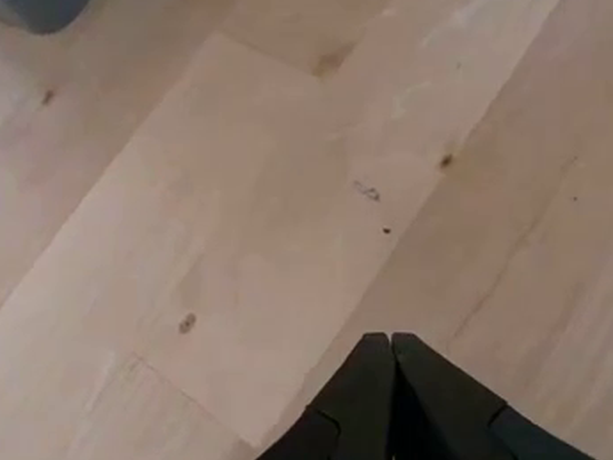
Query: Give me the depth of pixel (x=366, y=185).
Result: about 164 millimetres
Query: does the camera sit more than 200 millimetres from pixel (x=484, y=301)
Answer yes or no.
Result: no
Query: Pixel (x=251, y=260) closer than 400 millimetres to the lens? Answer yes or no.
Result: yes
Query: Can you tell how far pixel (x=411, y=61) is from the camera?
Result: about 176 millimetres
Query: How much distance separates the camera from pixel (x=406, y=102)?
Result: about 171 millimetres
